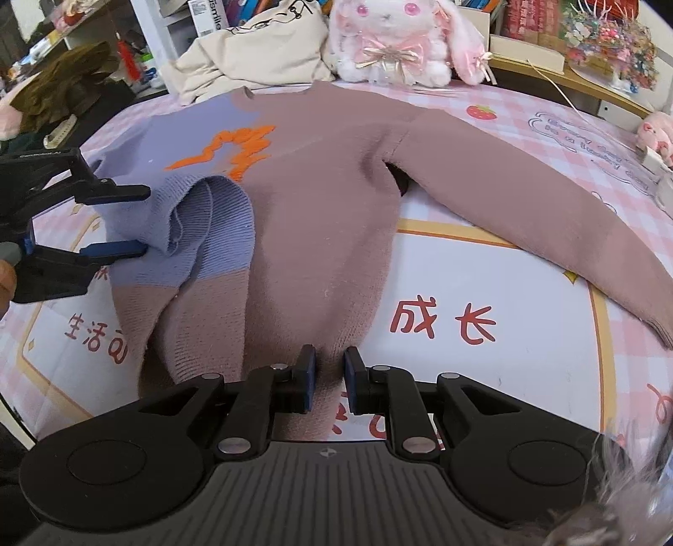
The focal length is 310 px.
Tell me the distance from the viewpoint to the sheet located at (496, 294).
Options: 17.8 cm | 28.7 cm
=> 17.8 cm
Give me the depth of pixel (475, 308).
Options: 32.7 cm | 61.1 cm | 17.5 cm
=> 17.5 cm
For this image, determine the depth of pixel (184, 103).
Options: 28.7 cm | 44.3 cm
=> 44.3 cm
Is pixel (213, 31) further back in the scene than pixel (388, 118)?
Options: No | Yes
=> Yes
From where the camera sits, does pixel (568, 115) lie nearer than pixel (124, 378)?
Options: Yes | No
=> No
